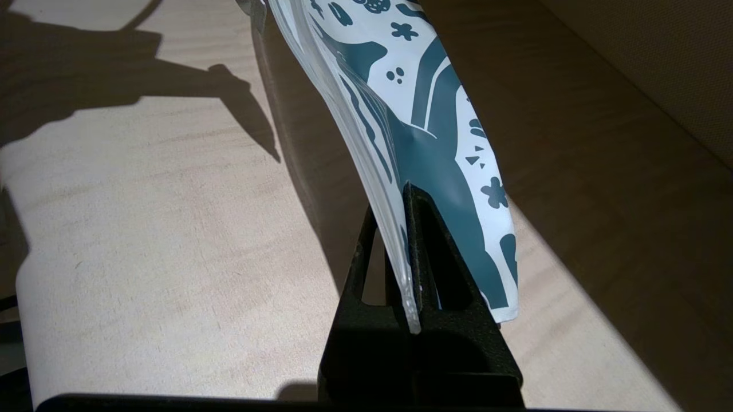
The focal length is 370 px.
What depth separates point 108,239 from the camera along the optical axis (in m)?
0.147

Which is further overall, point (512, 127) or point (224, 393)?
point (512, 127)

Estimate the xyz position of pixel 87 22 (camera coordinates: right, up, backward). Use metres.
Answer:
(-0.157, 0.104, -0.205)

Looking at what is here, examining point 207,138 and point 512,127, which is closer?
point 207,138

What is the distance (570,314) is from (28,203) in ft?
0.770

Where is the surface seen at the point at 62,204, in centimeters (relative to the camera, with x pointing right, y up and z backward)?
(-12.7, 0.1, -15.2)

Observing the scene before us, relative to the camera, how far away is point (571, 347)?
0.152 m

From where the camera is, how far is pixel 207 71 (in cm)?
19.8

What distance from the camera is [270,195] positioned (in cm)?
16.7

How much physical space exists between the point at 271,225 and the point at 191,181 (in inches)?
1.64

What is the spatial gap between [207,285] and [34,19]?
189 millimetres

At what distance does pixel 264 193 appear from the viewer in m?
0.167

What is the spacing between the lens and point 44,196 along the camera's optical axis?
0.503 ft

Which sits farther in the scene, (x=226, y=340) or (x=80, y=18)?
(x=80, y=18)

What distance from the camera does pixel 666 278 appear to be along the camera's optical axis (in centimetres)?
17.4

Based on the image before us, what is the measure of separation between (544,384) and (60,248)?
19.8 centimetres

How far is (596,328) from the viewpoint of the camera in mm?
158

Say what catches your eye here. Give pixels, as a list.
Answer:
- bag (434,143)
